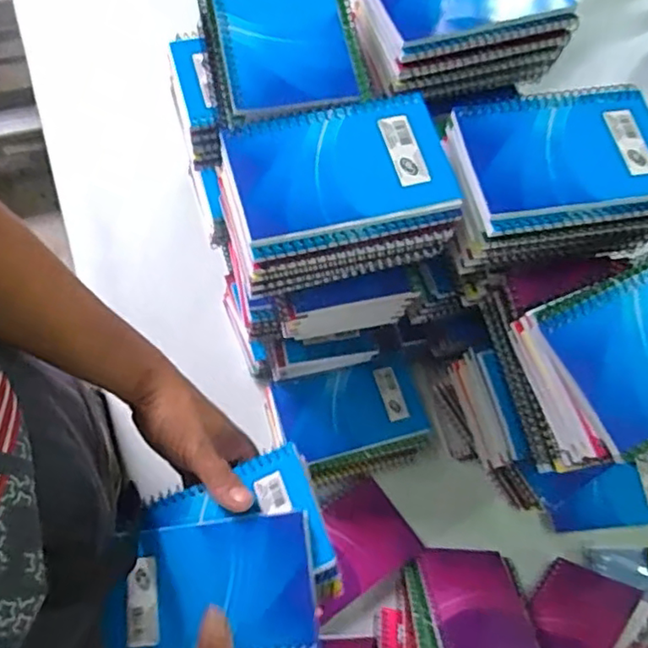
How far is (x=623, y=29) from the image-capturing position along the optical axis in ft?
2.795

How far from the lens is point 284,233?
0.352 m

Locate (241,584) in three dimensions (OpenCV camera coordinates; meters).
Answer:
(-0.050, 0.156, 0.357)

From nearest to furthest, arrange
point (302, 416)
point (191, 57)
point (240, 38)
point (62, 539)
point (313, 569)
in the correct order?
1. point (62, 539)
2. point (313, 569)
3. point (240, 38)
4. point (191, 57)
5. point (302, 416)

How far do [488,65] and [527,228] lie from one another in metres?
0.142

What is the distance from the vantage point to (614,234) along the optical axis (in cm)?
40.6

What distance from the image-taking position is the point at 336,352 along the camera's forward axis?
1.711ft

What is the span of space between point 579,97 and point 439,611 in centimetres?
40.2

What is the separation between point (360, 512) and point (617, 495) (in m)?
0.250

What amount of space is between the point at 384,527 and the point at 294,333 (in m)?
0.233

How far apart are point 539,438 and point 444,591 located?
7.47 inches

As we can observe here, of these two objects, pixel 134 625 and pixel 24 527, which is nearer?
pixel 24 527

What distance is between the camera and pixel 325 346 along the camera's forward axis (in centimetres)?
52.0

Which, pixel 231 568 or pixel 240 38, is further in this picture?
pixel 240 38

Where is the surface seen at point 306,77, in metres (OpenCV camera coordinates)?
(-0.013, -0.158, 0.399)

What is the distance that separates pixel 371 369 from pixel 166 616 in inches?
11.61

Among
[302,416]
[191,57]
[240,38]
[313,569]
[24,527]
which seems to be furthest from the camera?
[302,416]

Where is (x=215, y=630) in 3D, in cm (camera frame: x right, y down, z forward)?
(-5.9, 16.6, 32.2)

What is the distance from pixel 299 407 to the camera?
1.830 feet

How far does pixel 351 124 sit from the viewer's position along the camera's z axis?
39.3cm

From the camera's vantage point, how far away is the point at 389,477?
58.3 centimetres

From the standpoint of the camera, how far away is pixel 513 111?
0.405 meters

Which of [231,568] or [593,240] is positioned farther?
[593,240]
